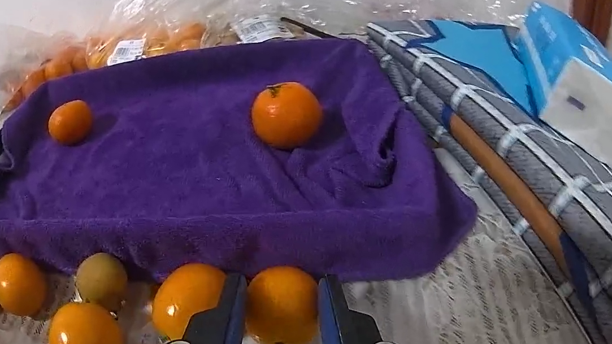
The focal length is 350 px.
the orange at x=286, y=113, width
Measure in centimetres. 4.2 cm
How far is the orange at x=286, y=113 from me, looking through this camera in centimetres? 19.9 cm
how far apart the purple towel at x=173, y=179 and the orange at x=286, y=113
Measure in centimetres. 8.0 cm
